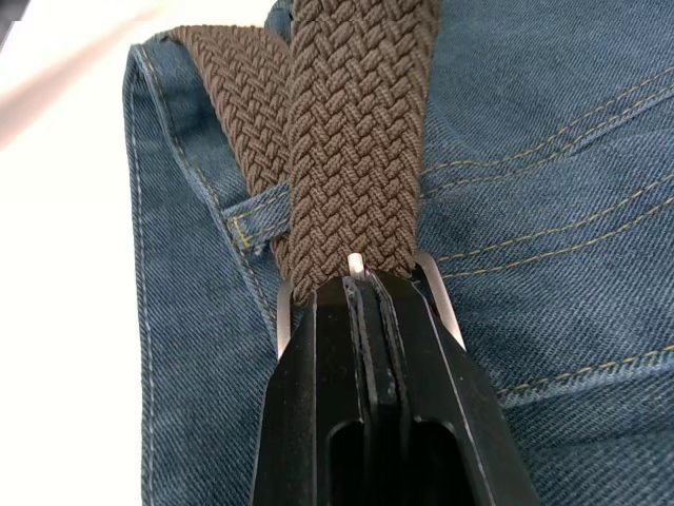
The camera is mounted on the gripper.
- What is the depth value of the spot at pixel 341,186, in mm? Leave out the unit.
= 93
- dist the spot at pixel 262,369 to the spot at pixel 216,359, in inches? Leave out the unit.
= 0.5
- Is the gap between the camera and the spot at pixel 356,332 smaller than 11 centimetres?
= yes
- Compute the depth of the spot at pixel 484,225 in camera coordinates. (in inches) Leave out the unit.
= 4.1
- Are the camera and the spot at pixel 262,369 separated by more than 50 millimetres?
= yes
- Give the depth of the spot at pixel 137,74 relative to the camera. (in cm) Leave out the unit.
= 13.2
